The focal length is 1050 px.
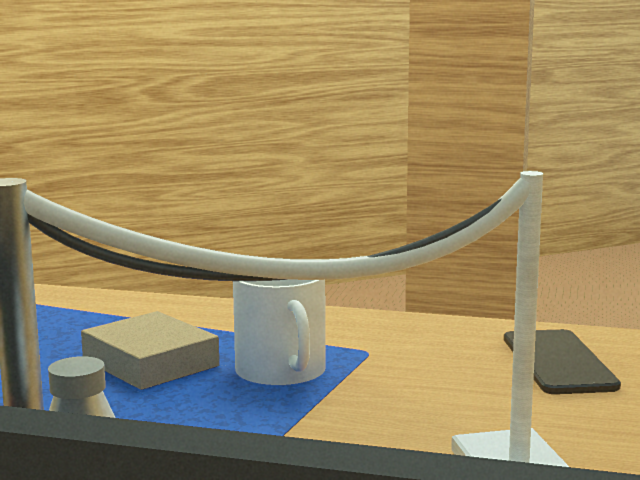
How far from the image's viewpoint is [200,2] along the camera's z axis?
3.408 m

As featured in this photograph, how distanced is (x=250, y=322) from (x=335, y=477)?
59.0 cm

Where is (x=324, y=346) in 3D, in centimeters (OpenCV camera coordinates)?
(0.4, 9.6, 95.3)

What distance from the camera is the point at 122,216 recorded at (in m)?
3.464

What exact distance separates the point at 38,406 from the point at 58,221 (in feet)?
0.393

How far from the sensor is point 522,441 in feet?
2.424

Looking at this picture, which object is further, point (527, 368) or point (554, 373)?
point (554, 373)

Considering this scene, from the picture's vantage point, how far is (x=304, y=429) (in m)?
0.840

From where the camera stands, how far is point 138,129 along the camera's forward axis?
342.0 cm

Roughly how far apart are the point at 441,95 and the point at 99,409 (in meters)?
1.974

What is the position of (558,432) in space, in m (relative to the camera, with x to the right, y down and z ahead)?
(0.188, 0.152, 0.831)

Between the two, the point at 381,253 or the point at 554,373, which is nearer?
the point at 381,253

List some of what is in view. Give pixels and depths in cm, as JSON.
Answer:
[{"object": "phone", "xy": [567, 364], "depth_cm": 95.1}]

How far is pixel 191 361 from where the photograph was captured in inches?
37.33

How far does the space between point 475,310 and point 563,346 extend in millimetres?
1575

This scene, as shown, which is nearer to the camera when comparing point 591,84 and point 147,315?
point 147,315

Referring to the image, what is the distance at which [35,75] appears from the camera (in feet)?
10.667

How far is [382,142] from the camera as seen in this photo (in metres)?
3.790
